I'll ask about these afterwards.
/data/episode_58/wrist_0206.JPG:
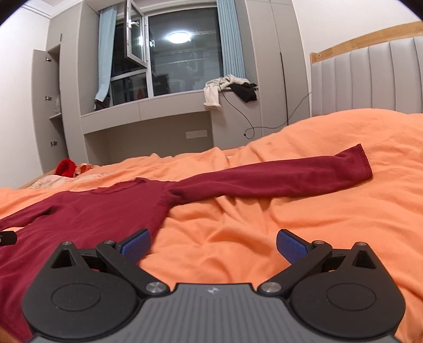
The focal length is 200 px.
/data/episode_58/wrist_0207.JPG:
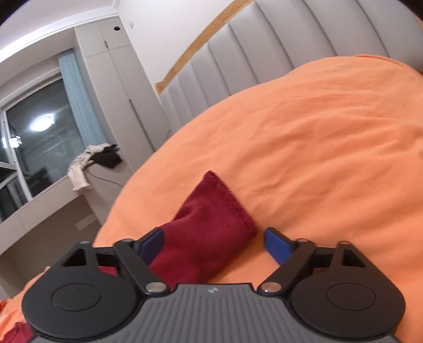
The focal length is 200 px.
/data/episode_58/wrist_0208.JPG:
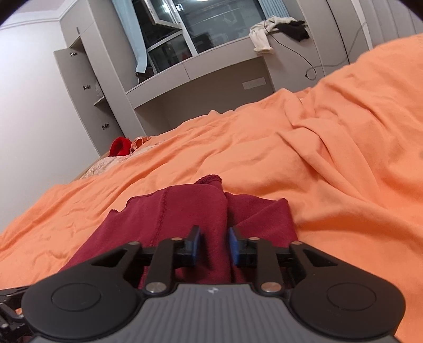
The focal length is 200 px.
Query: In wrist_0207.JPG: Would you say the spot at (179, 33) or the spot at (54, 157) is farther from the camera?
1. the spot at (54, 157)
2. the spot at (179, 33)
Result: 1. the spot at (54, 157)
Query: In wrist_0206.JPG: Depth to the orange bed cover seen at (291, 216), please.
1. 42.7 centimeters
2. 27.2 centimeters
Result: 2. 27.2 centimeters
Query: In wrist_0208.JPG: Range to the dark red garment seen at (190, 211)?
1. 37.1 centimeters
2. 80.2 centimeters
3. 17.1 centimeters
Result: 3. 17.1 centimeters
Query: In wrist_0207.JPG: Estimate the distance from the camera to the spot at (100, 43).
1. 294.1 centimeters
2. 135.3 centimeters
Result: 2. 135.3 centimeters
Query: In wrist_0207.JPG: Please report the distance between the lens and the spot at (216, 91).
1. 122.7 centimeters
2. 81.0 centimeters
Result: 2. 81.0 centimeters
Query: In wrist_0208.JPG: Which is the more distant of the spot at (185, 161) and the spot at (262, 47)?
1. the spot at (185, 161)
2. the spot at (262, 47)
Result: 2. the spot at (262, 47)
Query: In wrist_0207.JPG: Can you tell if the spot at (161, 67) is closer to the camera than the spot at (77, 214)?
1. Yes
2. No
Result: 1. Yes
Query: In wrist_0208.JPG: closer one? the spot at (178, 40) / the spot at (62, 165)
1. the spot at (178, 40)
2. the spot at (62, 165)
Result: 2. the spot at (62, 165)
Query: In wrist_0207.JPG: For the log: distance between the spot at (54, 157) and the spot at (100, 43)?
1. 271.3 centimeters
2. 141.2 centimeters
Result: 2. 141.2 centimeters
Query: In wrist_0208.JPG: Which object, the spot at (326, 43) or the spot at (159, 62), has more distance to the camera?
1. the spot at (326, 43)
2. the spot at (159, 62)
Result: 2. the spot at (159, 62)
